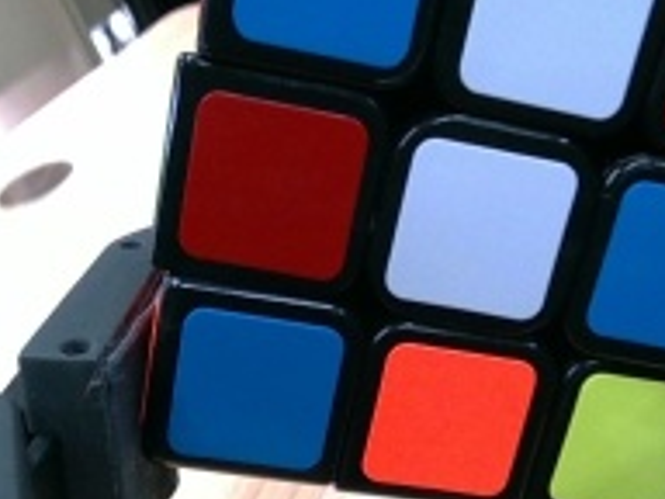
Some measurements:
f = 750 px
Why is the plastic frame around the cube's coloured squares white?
It isn't white; it's black.
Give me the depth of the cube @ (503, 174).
About 7.2 cm
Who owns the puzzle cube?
Can't tell from the photo.
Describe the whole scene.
A puzzle cube with blue, white, red, orange and green squares fills most of the view, with parts of it cut off by the photo's edges. A dark gripper finger is at the lower left, next to the cube. Behind them is a pale wood-like surface with a dark oval mark, and the background at the upper left is blurry.
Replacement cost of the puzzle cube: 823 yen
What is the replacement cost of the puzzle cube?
823 yen
